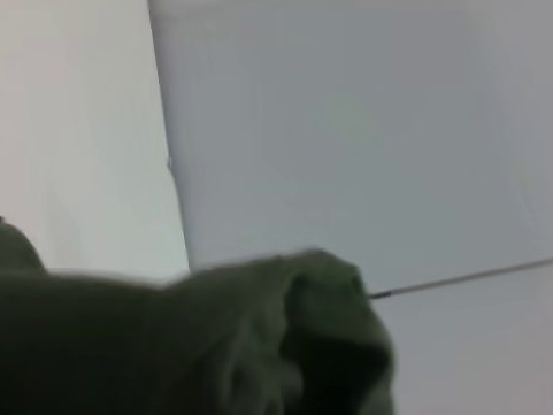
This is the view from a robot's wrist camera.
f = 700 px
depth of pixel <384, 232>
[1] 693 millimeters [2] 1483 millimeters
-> [1]
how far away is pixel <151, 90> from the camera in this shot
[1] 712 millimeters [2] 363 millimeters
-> [1]
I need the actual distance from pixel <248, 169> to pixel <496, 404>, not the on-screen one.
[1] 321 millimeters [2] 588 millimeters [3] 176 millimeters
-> [1]
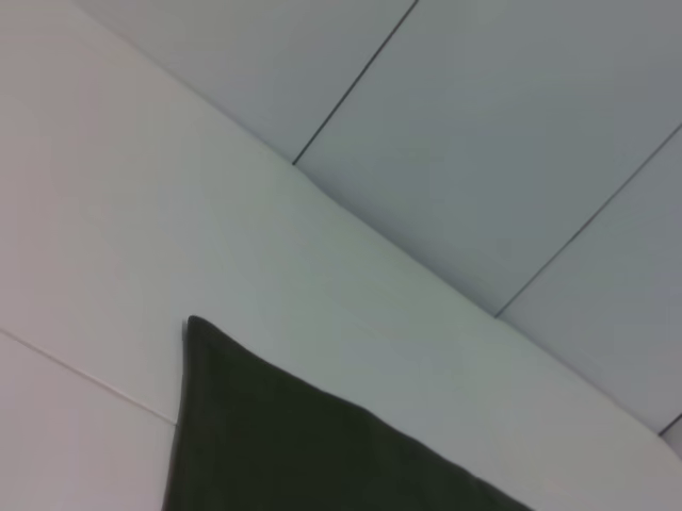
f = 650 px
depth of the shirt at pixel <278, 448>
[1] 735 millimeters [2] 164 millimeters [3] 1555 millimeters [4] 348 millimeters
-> [4]
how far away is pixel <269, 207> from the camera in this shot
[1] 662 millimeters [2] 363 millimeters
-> [1]
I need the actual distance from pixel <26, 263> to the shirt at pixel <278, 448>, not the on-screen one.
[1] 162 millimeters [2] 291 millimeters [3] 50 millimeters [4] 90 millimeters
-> [1]
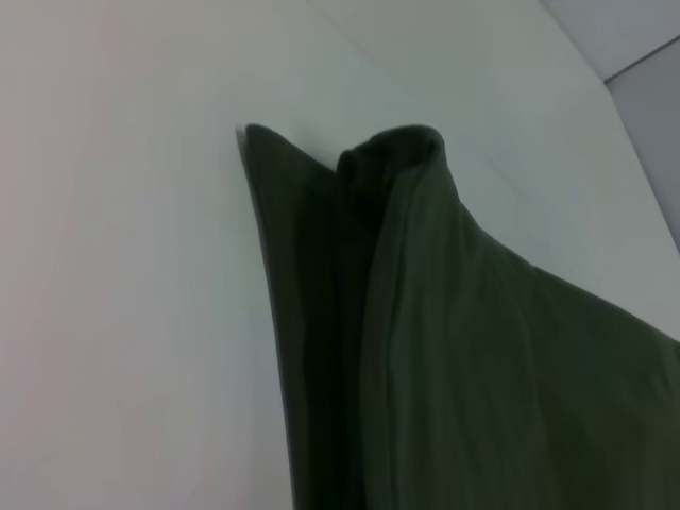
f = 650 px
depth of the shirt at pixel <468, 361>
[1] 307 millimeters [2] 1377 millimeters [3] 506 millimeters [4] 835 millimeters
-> [1]
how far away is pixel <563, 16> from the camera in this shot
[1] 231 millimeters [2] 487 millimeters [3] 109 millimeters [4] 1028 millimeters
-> [4]
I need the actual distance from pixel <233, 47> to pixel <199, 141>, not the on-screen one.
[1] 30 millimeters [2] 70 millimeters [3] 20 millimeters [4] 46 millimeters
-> [2]
